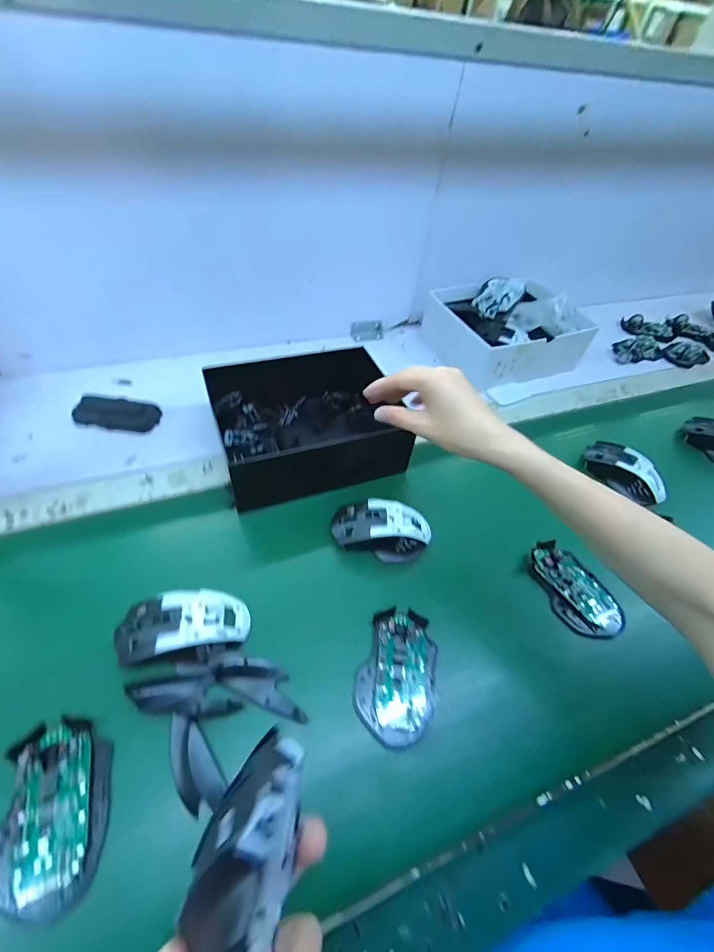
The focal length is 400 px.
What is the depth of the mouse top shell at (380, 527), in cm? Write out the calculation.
Edge pixels: (333, 514), (429, 543)
Actual size ≈ 11.7 cm
Size in pixels = sqrt((429 - 333)^2 + (543 - 514)^2) = 100 px
Depth = focal length * actual size / size in pixels = 400 * 11.7 / 100 = 46.8 cm
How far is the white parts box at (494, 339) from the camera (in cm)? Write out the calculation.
Edge pixels: (426, 344), (595, 325)
Actual size ≈ 30.4 cm
Size in pixels = sqrt((595 - 426)^2 + (344 - 325)^2) = 170 px
Depth = focal length * actual size / size in pixels = 400 * 30.4 / 170 = 71.5 cm
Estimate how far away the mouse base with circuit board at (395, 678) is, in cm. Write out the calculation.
Edge pixels: (397, 608), (391, 750)
Actual size ≈ 13.4 cm
Size in pixels = sqrt((397 - 391)^2 + (750 - 608)^2) = 142 px
Depth = focal length * actual size / size in pixels = 400 * 13.4 / 142 = 37.7 cm
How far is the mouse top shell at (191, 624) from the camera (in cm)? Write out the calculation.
Edge pixels: (113, 641), (248, 608)
Actual size ≈ 12.9 cm
Size in pixels = sqrt((248 - 113)^2 + (641 - 608)^2) = 139 px
Depth = focal length * actual size / size in pixels = 400 * 12.9 / 139 = 37.1 cm
